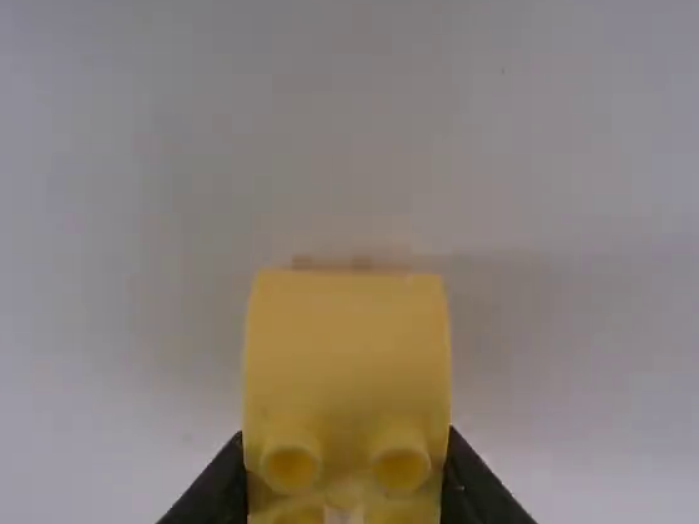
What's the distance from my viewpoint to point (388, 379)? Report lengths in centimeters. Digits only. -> 7.3
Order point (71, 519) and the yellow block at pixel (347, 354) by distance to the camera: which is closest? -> yellow block at pixel (347, 354)
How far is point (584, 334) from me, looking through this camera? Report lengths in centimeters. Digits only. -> 10.8
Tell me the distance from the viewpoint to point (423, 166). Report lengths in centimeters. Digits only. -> 8.6
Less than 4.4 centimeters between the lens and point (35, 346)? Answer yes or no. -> no
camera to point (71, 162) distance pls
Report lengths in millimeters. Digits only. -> 82
